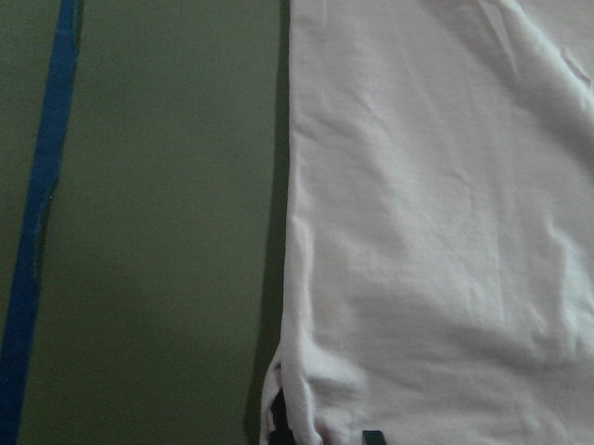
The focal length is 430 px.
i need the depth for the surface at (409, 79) About 184 millimetres
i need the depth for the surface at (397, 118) About 181 millimetres
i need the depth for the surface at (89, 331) About 155 millimetres
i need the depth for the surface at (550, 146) About 187 millimetres
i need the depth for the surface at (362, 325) About 166 millimetres
